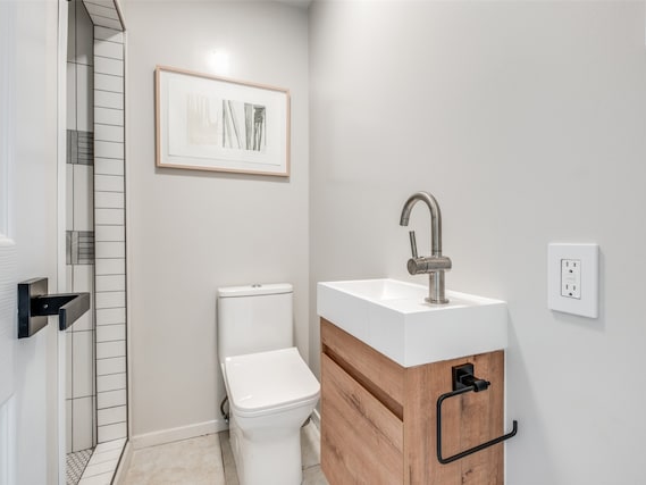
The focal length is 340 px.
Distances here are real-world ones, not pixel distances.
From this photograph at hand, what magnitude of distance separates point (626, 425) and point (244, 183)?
70.7 inches

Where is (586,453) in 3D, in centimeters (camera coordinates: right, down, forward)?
(47, 37, 58)

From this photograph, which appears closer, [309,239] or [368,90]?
[368,90]

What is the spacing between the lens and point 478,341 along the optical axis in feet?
2.31

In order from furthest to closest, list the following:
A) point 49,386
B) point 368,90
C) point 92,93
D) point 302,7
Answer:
point 302,7, point 92,93, point 368,90, point 49,386

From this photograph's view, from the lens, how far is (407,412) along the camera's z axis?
0.66 metres

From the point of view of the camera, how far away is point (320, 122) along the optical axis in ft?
6.08

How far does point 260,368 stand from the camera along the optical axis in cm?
159

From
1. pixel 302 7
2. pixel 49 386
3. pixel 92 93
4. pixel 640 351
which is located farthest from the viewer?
pixel 302 7

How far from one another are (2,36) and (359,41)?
4.17 feet

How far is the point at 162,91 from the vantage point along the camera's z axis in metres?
1.75

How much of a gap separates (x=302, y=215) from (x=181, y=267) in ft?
2.41

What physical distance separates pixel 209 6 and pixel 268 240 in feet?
4.26

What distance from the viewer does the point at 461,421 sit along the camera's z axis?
2.26 feet

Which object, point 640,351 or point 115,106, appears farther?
point 115,106

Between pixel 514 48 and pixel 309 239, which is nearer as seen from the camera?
pixel 514 48

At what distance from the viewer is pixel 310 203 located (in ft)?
6.65

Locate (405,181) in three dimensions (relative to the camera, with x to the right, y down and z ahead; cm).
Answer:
(28, -20, 111)

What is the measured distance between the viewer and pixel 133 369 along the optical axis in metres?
1.73

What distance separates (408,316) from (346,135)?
3.60ft

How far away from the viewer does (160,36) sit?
1764 mm

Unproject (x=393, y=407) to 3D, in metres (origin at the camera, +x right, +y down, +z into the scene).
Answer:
(0.15, 0.35, 0.71)

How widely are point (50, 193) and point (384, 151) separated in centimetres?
97
